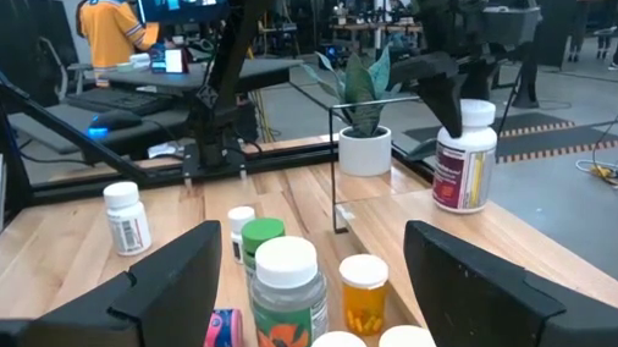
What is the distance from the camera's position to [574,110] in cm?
375.4

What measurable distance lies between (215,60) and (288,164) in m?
0.256

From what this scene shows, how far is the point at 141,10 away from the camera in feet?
4.353

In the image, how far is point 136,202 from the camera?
0.520 meters

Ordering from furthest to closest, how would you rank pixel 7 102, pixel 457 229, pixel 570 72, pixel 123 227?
pixel 570 72 → pixel 7 102 → pixel 123 227 → pixel 457 229

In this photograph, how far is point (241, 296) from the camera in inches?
17.53

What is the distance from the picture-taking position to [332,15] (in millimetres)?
4664

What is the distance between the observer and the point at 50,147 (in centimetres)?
77.4

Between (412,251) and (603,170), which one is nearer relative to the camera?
(412,251)

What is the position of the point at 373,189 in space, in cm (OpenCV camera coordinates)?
(10.8, 2.8, 68.8)

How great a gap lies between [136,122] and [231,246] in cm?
53.9

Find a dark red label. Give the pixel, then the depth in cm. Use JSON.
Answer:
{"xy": [448, 165], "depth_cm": 47.5}

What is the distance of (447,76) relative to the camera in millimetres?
409

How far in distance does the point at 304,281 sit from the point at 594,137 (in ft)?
11.714

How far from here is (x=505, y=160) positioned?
2.833 m

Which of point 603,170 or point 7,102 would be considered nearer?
point 7,102

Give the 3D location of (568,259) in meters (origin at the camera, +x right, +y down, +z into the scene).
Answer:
(0.258, 0.086, 0.413)

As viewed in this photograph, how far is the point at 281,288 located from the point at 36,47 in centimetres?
451.1
